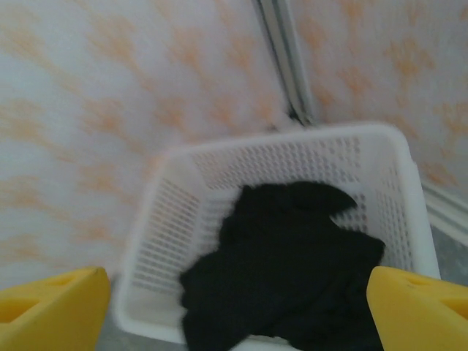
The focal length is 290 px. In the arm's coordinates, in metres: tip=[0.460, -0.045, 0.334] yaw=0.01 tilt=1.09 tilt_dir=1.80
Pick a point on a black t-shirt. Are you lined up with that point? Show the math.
Black t-shirt: pixel (285, 270)
Where the gripper would land if it went straight down: (329, 333)
Gap right in the picture ≈ -0.035 m
Gap up in the picture ≈ 0.060 m
Picture right, in the arm's axes = (cos(yaw), sin(yaw)) = (cos(0.01), sin(0.01)) = (1.000, 0.010)
Picture up, in the arm's axes = (-sin(yaw), cos(yaw)) = (-0.010, 1.000)
Move = gap right × picture right + gap up × picture up = -0.035 × (1.000, 0.010) + 0.060 × (-0.010, 1.000) = (-0.036, 0.060) m
Goal = tip + move = (0.460, -0.045) + (-0.036, 0.060) = (0.424, 0.015) m
Distance to move = √((-0.036)² + 0.060²) = 0.070 m
Lined up (within 0.02 m)? 0.070 ≥ 0.02, so no
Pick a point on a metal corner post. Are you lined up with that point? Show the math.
Metal corner post: pixel (281, 58)
Where the gripper would land if it went straight down: (329, 333)
Gap right in the picture ≈ -0.004 m
Gap up in the picture ≈ 0.382 m
Picture right, in the arm's axes = (cos(yaw), sin(yaw)) = (cos(0.01), sin(0.01)) = (1.000, 0.010)
Picture up, in the arm's axes = (-sin(yaw), cos(yaw)) = (-0.010, 1.000)
Move = gap right × picture right + gap up × picture up = -0.004 × (1.000, 0.010) + 0.382 × (-0.010, 1.000) = (-0.008, 0.382) m
Goal = tip + move = (0.460, -0.045) + (-0.008, 0.382) = (0.452, 0.337) m
Distance to move = √((-0.008)² + 0.382²) = 0.382 m
Lined up (within 0.02 m)? 0.382 ≥ 0.02, so no
